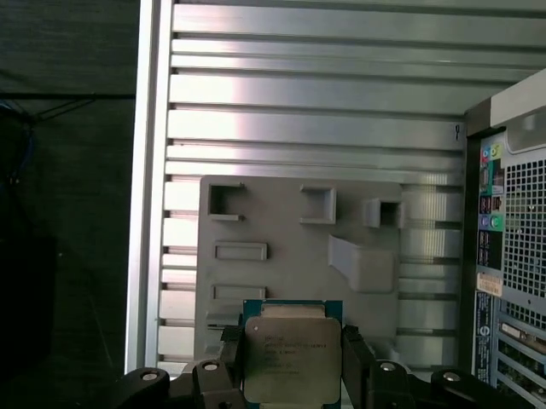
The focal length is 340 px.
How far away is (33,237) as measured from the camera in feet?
3.986

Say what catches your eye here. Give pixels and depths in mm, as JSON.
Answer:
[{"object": "cpu", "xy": [293, 363], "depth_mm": 148}, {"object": "grey holder tray", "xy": [289, 230], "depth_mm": 365}]

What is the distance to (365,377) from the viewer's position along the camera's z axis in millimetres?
115

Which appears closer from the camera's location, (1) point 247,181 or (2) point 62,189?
(1) point 247,181

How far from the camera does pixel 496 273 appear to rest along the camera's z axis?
323 millimetres

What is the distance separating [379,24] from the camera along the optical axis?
37.4 cm

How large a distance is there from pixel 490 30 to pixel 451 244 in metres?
0.243

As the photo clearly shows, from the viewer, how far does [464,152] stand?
360 mm

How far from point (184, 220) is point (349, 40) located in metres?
0.270

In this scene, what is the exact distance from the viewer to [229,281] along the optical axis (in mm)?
363

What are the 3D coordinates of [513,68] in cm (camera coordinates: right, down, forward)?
(26.9, -15.5, 37.2)

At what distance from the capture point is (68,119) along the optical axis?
1.230 m

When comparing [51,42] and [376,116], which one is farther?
[51,42]

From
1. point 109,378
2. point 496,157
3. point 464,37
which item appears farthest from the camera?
point 109,378

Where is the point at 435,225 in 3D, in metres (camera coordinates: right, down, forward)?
(0.181, 0.019, 0.372)

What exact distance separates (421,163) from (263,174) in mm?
175

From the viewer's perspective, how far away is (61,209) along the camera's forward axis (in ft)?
4.012

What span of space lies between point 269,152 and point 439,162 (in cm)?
18.9
